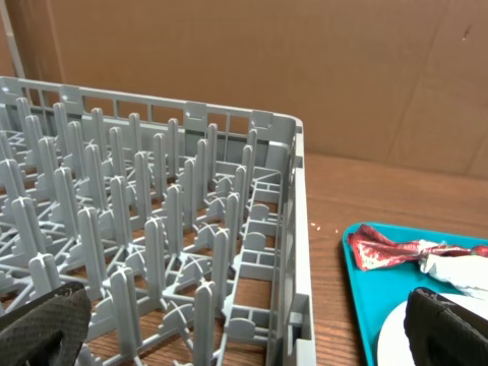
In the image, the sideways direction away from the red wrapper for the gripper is left.
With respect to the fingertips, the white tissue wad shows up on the right side of the frame.
